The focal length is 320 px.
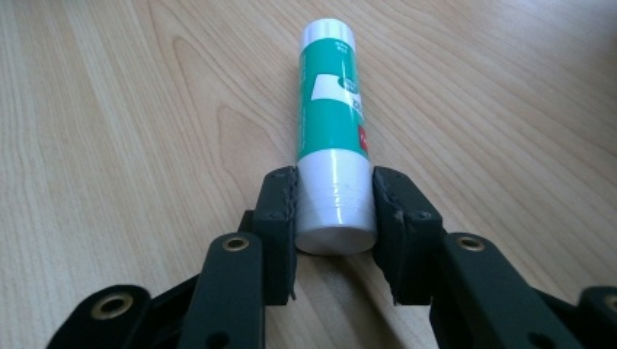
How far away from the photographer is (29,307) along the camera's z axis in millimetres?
98

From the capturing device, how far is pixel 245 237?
6.9 cm

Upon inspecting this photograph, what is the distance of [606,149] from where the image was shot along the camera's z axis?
0.13 m

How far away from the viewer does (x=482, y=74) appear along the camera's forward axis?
0.503ft

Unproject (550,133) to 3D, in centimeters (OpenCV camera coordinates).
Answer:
(10.5, -1.8, 13.4)

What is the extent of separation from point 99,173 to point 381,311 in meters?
0.12

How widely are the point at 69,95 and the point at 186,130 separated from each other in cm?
6.3

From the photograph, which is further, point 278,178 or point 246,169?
point 246,169

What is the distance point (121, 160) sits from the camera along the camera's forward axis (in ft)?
0.42

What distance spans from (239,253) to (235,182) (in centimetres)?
6.0

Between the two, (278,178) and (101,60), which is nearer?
(278,178)

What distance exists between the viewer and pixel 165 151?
12.9cm

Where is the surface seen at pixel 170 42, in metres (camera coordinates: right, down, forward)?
(-0.072, -0.070, 0.166)

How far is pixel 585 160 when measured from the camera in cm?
12.7

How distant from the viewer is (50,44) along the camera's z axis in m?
0.17

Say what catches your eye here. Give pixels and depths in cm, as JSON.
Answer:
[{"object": "glue stick", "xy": [333, 137], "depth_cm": 9.4}]

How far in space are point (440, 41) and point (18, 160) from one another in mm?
203

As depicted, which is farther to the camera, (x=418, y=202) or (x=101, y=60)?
(x=101, y=60)
